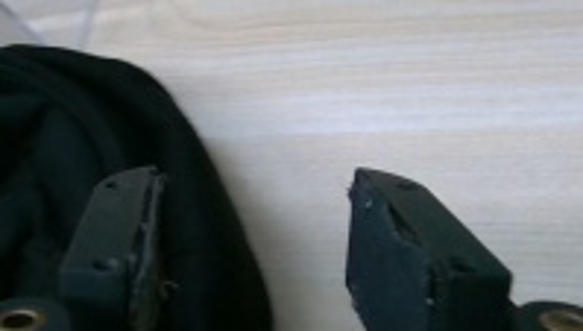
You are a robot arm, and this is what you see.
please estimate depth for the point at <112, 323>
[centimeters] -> 7.2
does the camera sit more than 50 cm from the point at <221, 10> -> No
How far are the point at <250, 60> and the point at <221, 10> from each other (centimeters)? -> 3.0
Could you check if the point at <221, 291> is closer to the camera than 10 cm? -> No
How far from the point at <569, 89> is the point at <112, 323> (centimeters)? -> 17.6
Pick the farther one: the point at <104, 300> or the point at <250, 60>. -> point at <250, 60>
